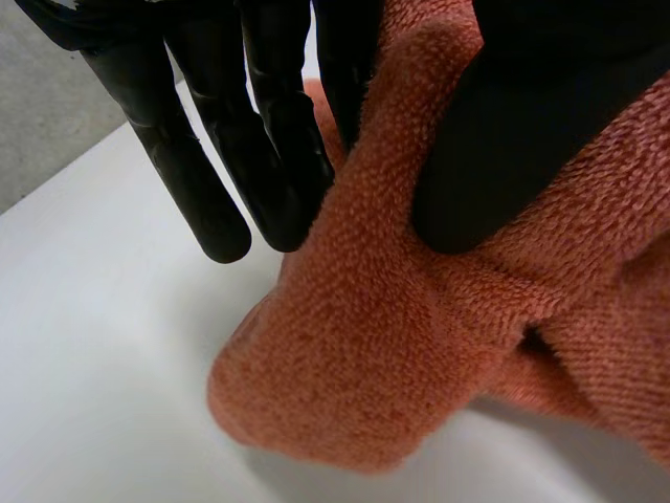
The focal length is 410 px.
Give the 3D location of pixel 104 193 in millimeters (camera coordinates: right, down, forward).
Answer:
(-249, -66, 438)

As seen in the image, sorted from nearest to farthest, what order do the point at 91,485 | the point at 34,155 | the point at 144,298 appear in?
the point at 91,485
the point at 144,298
the point at 34,155

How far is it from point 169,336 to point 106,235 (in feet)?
0.550

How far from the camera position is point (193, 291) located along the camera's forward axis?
0.308 meters

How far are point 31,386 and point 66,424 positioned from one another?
0.172 ft

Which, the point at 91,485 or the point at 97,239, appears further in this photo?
the point at 97,239

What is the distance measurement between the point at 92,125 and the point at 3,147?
0.096 meters

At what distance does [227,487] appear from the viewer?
8.00 inches

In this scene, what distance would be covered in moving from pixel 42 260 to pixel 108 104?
0.236m

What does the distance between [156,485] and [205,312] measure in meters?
0.111

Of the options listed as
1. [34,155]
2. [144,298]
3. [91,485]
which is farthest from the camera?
[34,155]

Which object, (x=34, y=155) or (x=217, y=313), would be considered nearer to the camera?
(x=217, y=313)

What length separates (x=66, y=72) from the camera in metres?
0.476

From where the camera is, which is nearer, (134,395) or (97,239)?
(134,395)

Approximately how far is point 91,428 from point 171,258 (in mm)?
144

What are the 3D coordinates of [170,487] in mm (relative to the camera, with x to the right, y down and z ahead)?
(-85, 119, 208)

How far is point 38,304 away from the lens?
33.7cm

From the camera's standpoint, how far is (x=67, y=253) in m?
0.383

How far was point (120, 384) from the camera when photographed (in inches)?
10.07

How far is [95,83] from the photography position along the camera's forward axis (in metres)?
0.500

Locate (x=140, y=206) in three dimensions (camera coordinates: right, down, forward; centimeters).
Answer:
(-19.3, -4.8, 40.5)

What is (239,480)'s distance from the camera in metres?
0.205

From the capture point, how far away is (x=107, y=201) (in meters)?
0.426
